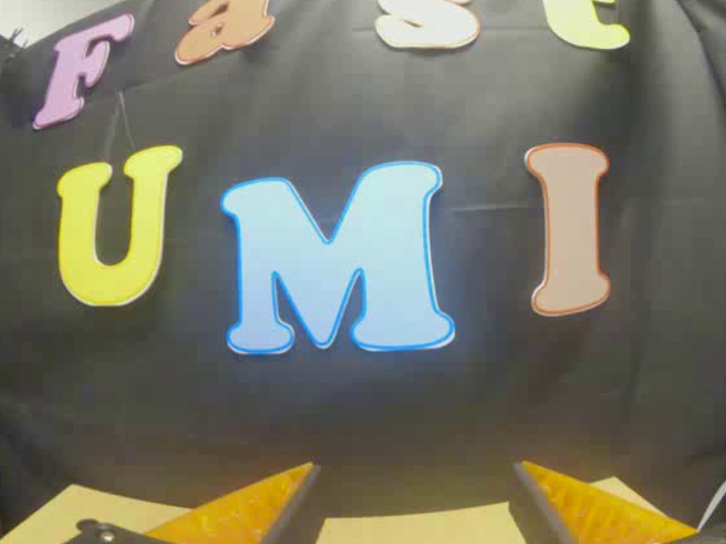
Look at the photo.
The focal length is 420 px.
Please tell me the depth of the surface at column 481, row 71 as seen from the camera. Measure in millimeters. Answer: 603 millimeters
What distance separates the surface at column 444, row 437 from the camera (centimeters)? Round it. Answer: 60 centimeters
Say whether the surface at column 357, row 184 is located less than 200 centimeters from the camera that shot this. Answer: yes
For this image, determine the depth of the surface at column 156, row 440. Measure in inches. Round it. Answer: 25 inches
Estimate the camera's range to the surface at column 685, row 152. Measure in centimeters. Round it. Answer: 55 centimeters
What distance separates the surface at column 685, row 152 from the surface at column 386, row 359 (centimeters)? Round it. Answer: 67 centimeters
